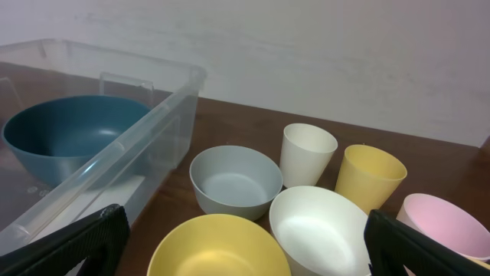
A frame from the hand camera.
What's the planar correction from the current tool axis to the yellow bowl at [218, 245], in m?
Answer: 0.026 m to the left, then 0.142 m down
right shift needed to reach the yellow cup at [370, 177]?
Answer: yes
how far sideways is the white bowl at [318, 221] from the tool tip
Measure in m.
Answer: 0.097 m to the right
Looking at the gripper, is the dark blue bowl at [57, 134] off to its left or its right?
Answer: left
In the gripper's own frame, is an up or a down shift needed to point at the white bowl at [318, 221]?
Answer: down
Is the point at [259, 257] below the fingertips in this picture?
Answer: yes
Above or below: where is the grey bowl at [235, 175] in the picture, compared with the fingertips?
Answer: above
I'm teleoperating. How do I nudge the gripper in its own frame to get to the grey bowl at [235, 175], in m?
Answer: 0.013 m to the left, then 0.140 m down, then 0.250 m forward
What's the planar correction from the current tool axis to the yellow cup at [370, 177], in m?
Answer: 0.149 m to the right, then 0.093 m down
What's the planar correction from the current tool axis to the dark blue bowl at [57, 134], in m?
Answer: 0.265 m to the left, then 0.071 m down
